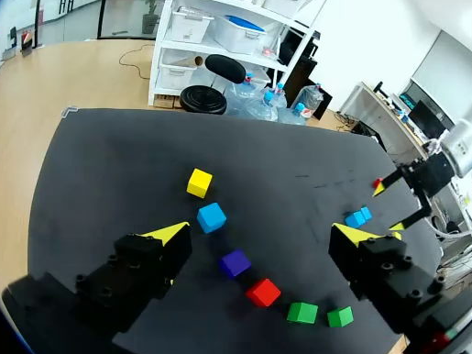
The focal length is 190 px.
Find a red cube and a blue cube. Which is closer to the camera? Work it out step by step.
Red cube: at (264, 293), depth ≈ 20.2 cm
Blue cube: at (211, 217), depth ≈ 24.7 cm
Compare the depths: 20.2 < 24.7
Closer to the camera: red cube
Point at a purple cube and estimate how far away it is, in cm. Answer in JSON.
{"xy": [234, 263], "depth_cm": 21.7}
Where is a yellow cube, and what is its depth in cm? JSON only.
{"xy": [199, 182], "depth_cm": 27.6}
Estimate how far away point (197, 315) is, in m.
0.170
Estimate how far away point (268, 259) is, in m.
0.266
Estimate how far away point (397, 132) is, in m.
2.503
